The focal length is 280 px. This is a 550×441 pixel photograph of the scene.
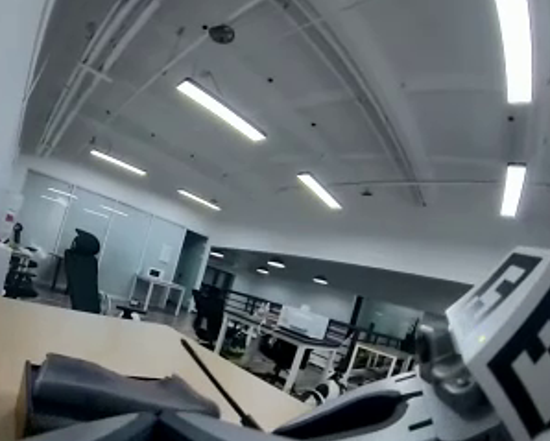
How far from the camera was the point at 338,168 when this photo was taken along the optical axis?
15.551ft

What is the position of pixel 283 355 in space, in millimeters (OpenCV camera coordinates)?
(163, 1411, 2879)

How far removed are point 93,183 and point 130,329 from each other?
3824 mm

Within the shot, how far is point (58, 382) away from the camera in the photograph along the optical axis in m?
0.213

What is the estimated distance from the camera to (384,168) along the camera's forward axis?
4.456 meters

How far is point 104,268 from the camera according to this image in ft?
12.192

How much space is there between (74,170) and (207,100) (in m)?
2.596

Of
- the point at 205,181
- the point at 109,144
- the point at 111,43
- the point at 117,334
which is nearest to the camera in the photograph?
the point at 117,334

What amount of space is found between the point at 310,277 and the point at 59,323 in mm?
4718

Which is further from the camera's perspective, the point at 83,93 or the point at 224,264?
the point at 224,264

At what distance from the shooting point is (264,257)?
5019 millimetres

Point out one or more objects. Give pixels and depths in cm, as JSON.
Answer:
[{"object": "low black drawer box", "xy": [104, 388], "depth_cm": 25.7}]

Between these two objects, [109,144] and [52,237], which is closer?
[52,237]

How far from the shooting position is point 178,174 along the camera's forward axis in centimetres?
468.9

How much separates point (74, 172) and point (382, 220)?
5.370m

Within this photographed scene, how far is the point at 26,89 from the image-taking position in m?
1.459

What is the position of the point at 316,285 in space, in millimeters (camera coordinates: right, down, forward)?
(761, 1110, 5115)

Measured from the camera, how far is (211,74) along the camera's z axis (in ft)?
10.460
